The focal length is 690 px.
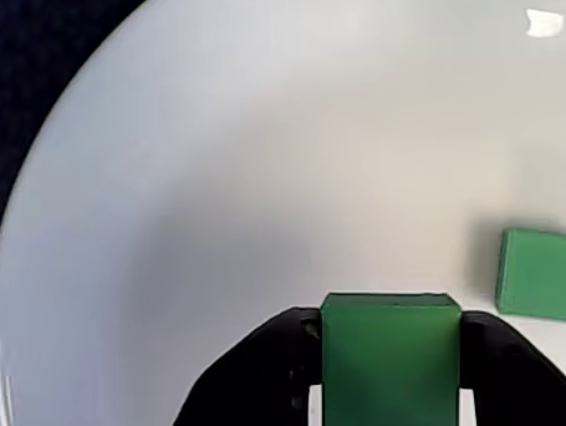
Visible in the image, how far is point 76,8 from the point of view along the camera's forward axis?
7.19 inches

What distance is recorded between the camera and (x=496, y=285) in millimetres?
172

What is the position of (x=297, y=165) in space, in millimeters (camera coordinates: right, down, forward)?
(4, -13, 185)

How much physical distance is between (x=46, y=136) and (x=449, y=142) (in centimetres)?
10.8

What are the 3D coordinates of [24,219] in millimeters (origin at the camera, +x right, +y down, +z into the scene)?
(-70, 2, 168)

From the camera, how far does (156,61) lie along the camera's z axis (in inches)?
6.49

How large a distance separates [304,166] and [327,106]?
1.7cm

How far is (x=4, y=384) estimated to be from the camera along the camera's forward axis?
17.0 centimetres

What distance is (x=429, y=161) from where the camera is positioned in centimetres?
18.2

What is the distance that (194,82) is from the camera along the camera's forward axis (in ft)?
0.55

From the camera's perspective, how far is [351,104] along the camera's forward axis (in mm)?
181

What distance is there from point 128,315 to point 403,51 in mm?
102

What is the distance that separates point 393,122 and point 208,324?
2.96 inches

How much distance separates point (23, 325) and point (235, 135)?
8.0 cm

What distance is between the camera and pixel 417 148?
182mm

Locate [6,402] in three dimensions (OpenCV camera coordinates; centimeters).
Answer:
(-8.1, 5.4, 16.9)

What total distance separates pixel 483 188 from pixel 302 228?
0.05 meters

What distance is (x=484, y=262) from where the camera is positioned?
0.586 feet
